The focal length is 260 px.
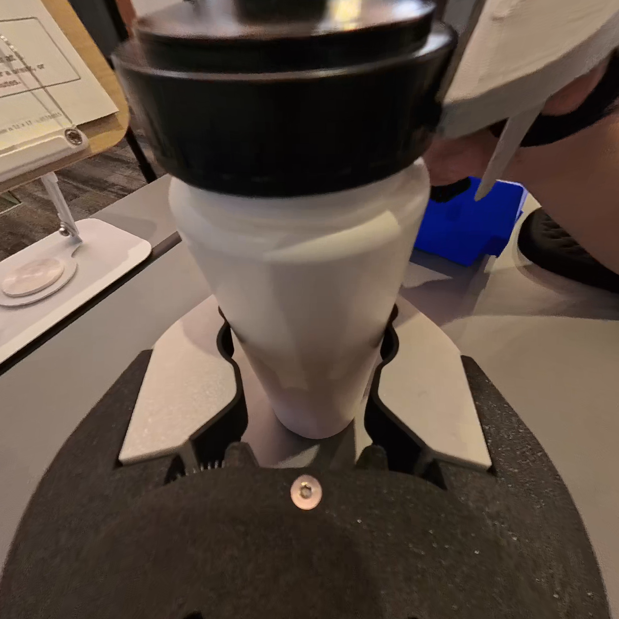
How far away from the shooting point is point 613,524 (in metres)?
0.161

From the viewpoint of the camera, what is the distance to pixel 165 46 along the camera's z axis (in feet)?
0.121

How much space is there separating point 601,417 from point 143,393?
30.2cm

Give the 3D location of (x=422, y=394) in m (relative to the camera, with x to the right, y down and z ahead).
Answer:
(0.032, 0.024, 0.074)

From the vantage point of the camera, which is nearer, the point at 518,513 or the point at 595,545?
the point at 518,513

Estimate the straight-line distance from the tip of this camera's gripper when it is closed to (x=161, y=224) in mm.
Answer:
341

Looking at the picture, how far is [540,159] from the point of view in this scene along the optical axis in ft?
0.598

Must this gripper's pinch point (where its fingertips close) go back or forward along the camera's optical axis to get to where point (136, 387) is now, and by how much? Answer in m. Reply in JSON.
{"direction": "back", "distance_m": 0.070}

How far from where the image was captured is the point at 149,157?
2.131 m

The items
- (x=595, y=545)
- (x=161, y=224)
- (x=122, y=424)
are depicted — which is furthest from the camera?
(x=161, y=224)

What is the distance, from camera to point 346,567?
0.041 meters

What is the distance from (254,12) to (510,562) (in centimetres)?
9.6

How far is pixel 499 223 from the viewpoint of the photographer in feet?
0.799

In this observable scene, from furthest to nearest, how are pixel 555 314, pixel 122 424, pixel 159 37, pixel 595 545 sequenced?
pixel 555 314 > pixel 595 545 > pixel 122 424 > pixel 159 37

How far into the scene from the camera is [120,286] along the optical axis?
0.308 m

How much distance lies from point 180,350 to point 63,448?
0.116 ft

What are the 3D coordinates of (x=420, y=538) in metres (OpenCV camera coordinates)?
(0.019, 0.039, 0.044)

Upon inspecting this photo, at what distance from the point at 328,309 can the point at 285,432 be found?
0.164 metres

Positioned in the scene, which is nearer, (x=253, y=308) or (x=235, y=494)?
(x=235, y=494)

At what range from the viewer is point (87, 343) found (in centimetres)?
25.9

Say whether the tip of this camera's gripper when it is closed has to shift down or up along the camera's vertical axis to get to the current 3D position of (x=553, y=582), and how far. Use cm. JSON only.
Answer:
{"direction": "down", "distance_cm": 5.3}

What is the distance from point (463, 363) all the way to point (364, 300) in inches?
1.72

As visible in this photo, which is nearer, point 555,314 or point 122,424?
point 122,424

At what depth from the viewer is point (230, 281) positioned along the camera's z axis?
0.066 m

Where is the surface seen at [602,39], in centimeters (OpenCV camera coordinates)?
(4.9, -4.6, 4.4)

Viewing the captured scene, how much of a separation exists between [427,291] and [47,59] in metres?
0.396

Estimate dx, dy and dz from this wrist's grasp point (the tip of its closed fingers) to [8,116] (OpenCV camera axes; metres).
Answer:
(-0.231, -0.141, 0.056)
